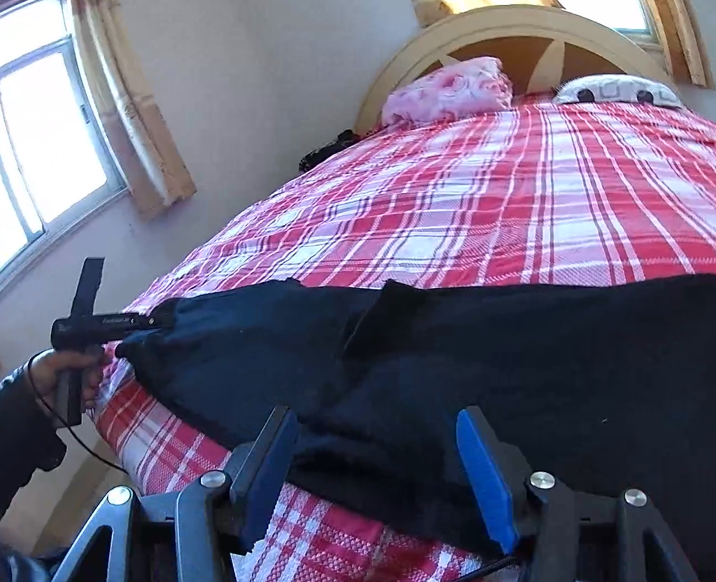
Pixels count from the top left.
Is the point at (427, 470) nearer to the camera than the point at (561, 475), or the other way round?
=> the point at (561, 475)
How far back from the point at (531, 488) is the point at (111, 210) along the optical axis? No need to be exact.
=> around 1157 millimetres
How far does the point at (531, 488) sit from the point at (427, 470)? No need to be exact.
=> around 83 millimetres
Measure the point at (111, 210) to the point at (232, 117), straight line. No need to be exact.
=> around 896 millimetres
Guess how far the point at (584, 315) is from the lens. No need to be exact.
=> around 149 millimetres
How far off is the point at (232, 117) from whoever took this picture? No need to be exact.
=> around 1724 millimetres
